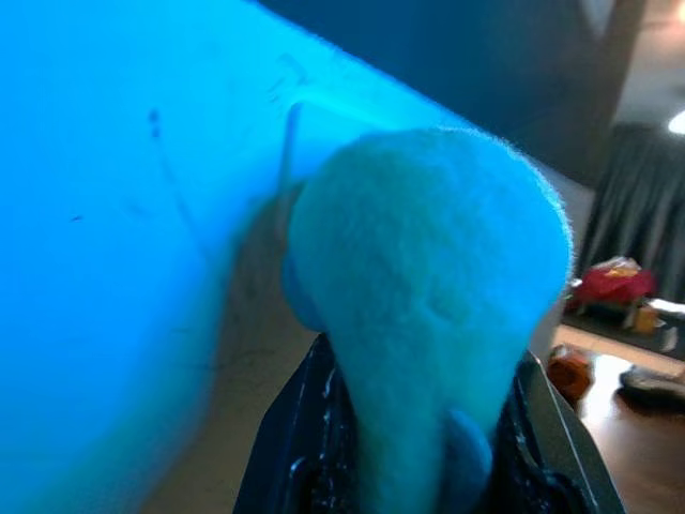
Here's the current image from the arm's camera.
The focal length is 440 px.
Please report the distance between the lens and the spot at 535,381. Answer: 7.1 cm
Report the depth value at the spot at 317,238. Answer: 7.5 cm
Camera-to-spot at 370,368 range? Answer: 6.5 cm
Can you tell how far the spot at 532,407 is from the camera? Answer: 6.8 cm
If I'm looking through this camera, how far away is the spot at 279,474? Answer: 6.0 cm
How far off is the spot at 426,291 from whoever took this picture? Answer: 6.3 cm
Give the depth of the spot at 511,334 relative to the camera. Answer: 6.6 cm
